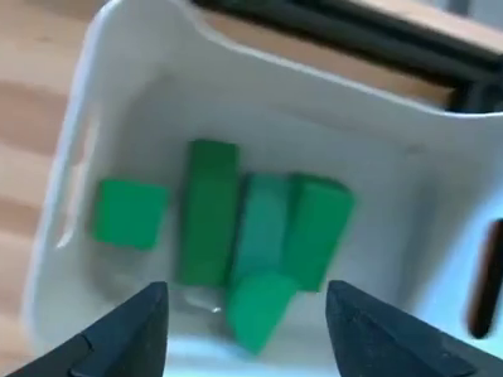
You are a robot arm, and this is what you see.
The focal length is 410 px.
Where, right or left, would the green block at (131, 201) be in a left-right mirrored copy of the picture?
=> right
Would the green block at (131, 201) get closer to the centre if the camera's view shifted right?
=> no
